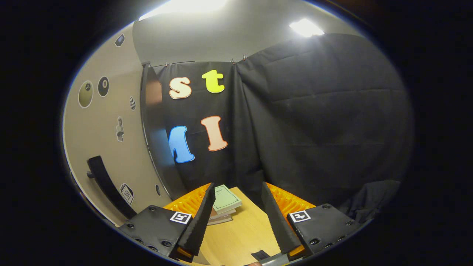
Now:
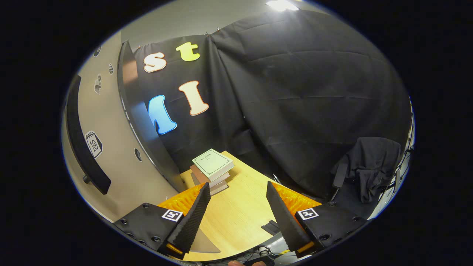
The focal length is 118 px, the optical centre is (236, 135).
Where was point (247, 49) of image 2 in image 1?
[271, 87]
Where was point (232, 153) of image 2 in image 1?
[243, 190]
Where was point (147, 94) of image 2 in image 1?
[170, 122]
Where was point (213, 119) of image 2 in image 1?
[229, 157]
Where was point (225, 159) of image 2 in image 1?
[235, 198]
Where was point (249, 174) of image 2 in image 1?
[254, 212]
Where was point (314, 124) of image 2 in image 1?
[326, 171]
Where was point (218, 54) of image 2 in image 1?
[242, 88]
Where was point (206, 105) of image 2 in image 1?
[225, 143]
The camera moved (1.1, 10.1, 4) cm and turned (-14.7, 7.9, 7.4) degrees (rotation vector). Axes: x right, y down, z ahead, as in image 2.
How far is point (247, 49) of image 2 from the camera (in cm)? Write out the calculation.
Match in image 1: (271, 87)
Lens distortion: too large to triangulate
Depth: about 61.9 cm
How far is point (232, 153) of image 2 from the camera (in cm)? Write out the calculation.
Match in image 1: (243, 190)
Lens distortion: too large to triangulate
Depth: about 100.6 cm
